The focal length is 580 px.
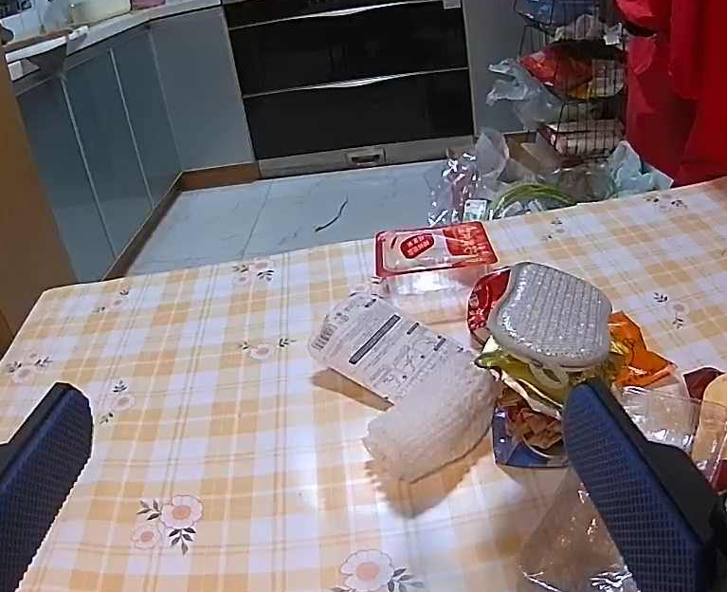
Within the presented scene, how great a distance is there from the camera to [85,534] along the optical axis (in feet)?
1.489

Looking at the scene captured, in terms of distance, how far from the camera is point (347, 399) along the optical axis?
0.577 m

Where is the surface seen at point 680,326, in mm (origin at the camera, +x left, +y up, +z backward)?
(-354, -44, -586)

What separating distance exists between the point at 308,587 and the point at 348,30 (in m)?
2.042

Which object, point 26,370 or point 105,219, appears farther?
point 105,219

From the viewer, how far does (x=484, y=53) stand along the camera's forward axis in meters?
2.051

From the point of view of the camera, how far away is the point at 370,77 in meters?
2.154

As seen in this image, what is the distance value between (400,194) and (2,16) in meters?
1.733

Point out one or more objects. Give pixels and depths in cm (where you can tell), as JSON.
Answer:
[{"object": "printed white bag", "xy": [389, 346], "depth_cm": 60.4}, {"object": "white foam net", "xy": [431, 427]}]

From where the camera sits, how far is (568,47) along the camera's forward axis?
1609 mm

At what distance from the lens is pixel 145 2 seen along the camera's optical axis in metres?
2.097

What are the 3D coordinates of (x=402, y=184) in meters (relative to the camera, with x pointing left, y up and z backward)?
(-0.150, 0.421, -2.192)

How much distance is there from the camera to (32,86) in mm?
1263

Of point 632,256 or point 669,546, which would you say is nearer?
point 669,546

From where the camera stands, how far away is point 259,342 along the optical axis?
2.206ft

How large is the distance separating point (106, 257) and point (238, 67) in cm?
94.8

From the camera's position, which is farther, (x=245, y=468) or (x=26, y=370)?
(x=26, y=370)

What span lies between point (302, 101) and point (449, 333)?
1798mm
